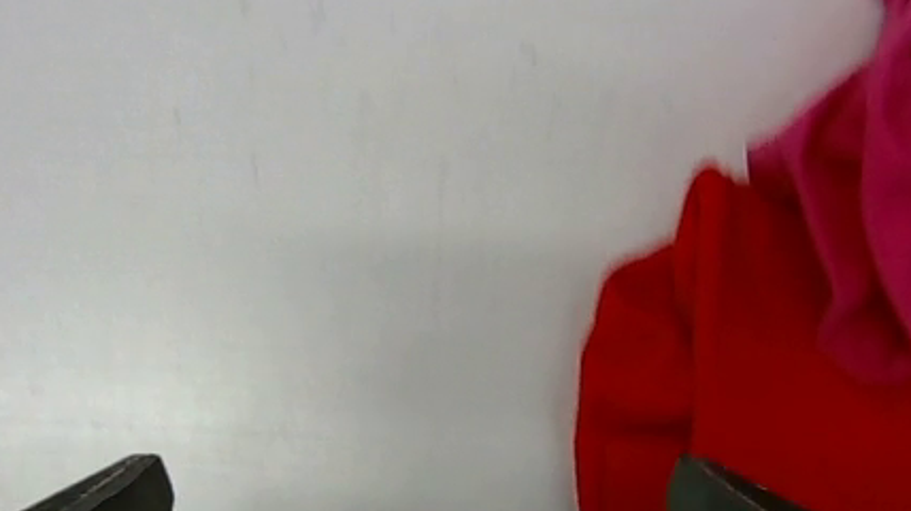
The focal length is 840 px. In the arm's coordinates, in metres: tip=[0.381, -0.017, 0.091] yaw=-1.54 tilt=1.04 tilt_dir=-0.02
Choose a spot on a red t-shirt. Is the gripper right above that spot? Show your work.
Red t-shirt: pixel (824, 386)
Going straight down, the gripper lands at: (391, 491)
Error right in the image ≈ 0.112 m
Error up in the image ≈ 0.027 m
Image right, in the arm's axes = (cos(yaw), sin(yaw)) = (cos(-1.54), sin(-1.54)) = (0.031, -1.000)
Image up, in the arm's axes = (-sin(yaw), cos(yaw)) = (1.000, 0.031)
Move = error right × image right + error up × image up = 0.112 × (0.031, -1.000) + 0.027 × (1.000, 0.031) = (0.030, -0.111) m
Goal = tip + move = (0.381, -0.017) + (0.030, -0.111) = (0.411, -0.128) m
Distance to move = √(0.030² + (-0.111)²) = 0.115 m
Lined up (within 0.02 m)? 0.115 ≥ 0.02, so no
